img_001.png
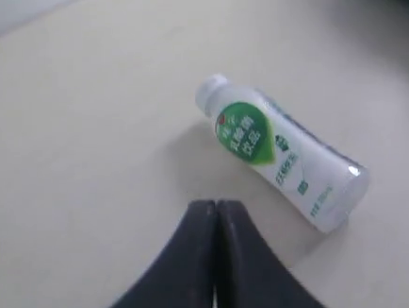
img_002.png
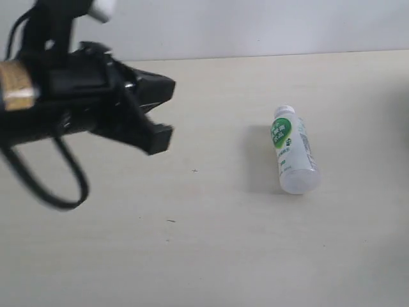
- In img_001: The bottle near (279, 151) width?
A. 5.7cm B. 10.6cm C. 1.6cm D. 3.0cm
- A. 5.7cm
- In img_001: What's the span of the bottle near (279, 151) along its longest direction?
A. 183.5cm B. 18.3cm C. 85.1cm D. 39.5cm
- B. 18.3cm
